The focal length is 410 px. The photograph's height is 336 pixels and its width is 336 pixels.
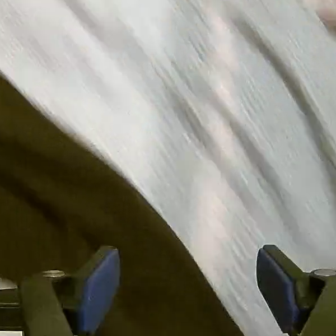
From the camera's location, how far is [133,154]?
32.0 centimetres

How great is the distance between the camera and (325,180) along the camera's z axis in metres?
0.378

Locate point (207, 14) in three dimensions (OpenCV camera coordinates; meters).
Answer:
(0.040, -0.160, 0.416)

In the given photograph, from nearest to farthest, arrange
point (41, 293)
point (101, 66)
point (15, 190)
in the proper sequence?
point (41, 293), point (15, 190), point (101, 66)

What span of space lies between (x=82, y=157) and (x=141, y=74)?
0.101 metres

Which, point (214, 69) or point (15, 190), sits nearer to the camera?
point (15, 190)

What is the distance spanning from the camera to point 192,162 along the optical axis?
1.107ft

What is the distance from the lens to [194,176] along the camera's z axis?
333mm

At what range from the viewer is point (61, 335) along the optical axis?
66mm

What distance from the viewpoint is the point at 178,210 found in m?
0.314

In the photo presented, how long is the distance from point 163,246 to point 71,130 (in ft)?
0.360

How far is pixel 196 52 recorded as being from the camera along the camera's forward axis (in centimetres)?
38.8

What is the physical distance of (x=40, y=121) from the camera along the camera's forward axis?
11.68 inches

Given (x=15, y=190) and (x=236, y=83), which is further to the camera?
(x=236, y=83)

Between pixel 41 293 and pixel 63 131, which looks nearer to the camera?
pixel 41 293

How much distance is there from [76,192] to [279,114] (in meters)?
0.212

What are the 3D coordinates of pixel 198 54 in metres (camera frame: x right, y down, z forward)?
(0.028, -0.108, 0.388)

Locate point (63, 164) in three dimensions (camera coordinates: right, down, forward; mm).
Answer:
(-73, -2, 289)

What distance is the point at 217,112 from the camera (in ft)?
1.206

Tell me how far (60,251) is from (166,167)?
0.107 m

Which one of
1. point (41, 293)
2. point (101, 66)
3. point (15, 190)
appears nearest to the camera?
point (41, 293)

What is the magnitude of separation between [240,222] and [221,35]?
19.6 centimetres

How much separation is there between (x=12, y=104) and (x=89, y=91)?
0.214 ft
